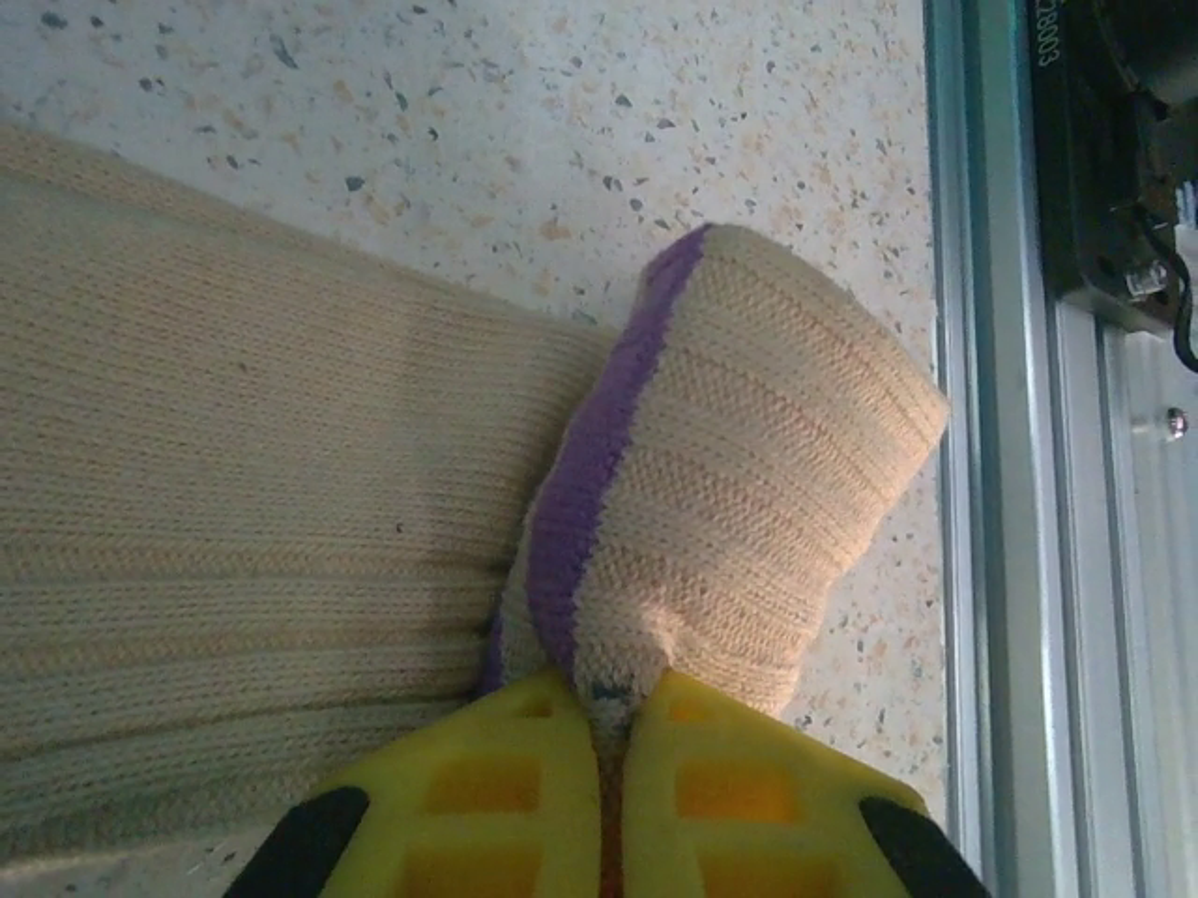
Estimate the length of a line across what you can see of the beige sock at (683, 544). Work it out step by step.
Physical span ~ 5.7 cm
Edge pixels: (588, 709), (834, 283)
Span in the image = sqrt((834 - 588)**2 + (709 - 283)**2) = 492 px
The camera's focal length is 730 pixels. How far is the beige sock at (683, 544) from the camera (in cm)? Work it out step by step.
Depth = focal length * physical span / span in the image = 730 * 5.7 / 492 = 8.5 cm
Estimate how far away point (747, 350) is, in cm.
8.5
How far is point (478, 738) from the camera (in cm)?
7.3
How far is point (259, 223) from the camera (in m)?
0.103
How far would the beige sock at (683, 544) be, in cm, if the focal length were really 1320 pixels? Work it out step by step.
Depth = focal length * physical span / span in the image = 1320 * 5.7 / 492 = 15.3 cm
